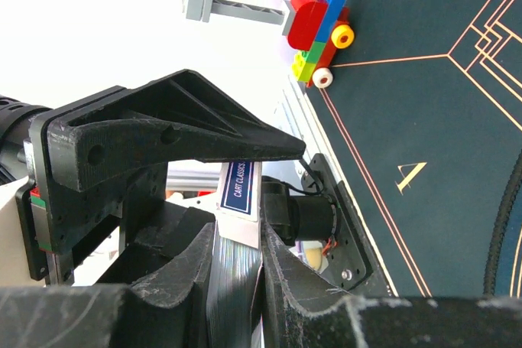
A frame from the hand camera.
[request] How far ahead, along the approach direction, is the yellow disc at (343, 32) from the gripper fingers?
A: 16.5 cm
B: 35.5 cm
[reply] B
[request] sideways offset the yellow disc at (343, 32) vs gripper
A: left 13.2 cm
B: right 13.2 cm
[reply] B
